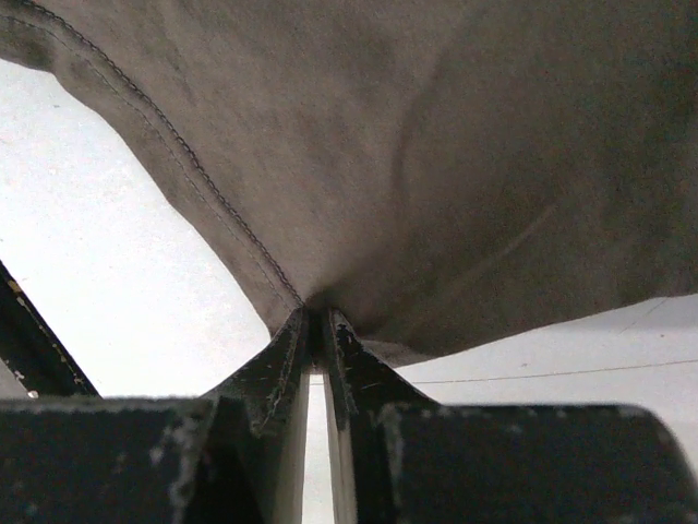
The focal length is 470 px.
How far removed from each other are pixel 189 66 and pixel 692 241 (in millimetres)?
126

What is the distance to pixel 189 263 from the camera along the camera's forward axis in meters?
0.149

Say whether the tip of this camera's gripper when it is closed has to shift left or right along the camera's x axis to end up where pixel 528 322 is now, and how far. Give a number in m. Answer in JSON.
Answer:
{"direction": "right", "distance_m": 0.059}

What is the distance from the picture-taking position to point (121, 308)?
0.167 meters

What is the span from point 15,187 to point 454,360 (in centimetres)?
15.3

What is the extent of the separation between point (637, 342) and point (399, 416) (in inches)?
4.99

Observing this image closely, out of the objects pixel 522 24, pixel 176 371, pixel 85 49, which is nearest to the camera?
pixel 522 24

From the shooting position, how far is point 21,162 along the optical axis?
139 mm

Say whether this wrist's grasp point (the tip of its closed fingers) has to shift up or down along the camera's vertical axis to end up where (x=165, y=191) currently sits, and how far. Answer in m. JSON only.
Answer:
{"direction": "up", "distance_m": 0.038}

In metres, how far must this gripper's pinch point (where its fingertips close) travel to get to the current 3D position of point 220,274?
0.034

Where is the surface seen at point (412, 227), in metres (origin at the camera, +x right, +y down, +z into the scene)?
(0.016, -0.009, 0.124)

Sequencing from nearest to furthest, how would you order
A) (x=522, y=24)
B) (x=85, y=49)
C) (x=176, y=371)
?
(x=522, y=24) < (x=85, y=49) < (x=176, y=371)

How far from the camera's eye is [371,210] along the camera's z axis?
123 mm

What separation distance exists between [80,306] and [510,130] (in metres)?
0.158

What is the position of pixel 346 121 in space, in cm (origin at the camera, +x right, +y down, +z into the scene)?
(-0.1, -3.4, 11.3)

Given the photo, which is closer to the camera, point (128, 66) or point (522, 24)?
point (522, 24)

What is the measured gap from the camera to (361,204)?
0.123 metres

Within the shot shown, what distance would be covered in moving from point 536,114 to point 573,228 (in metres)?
0.029

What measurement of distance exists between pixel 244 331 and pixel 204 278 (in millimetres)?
24

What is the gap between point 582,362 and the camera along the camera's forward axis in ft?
0.475

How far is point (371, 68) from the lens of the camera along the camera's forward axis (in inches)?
4.13

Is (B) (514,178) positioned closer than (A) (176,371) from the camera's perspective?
Yes

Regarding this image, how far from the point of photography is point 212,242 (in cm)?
14.1

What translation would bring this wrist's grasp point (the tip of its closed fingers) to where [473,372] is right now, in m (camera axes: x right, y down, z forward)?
(0.051, 0.018, 0.005)

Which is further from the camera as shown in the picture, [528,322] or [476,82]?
[528,322]

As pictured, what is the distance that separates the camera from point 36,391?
0.204m

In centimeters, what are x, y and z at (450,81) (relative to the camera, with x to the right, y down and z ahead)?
(2.2, -3.9, 10.4)
